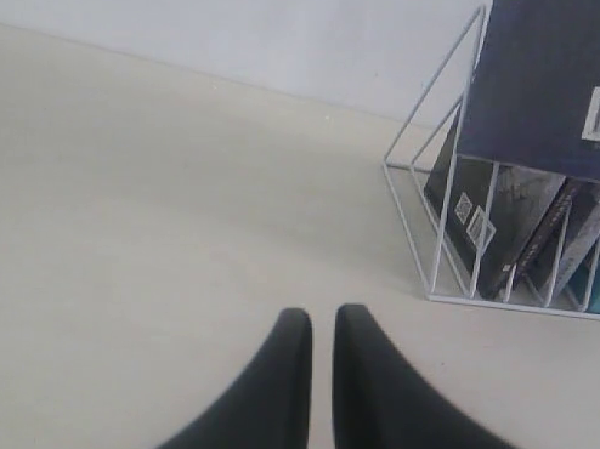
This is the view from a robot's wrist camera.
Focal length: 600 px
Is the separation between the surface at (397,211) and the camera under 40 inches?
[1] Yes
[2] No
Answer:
[1]
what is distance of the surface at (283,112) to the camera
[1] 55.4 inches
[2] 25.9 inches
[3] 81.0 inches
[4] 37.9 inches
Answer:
[2]
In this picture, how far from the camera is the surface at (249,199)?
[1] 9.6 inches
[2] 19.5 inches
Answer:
[2]
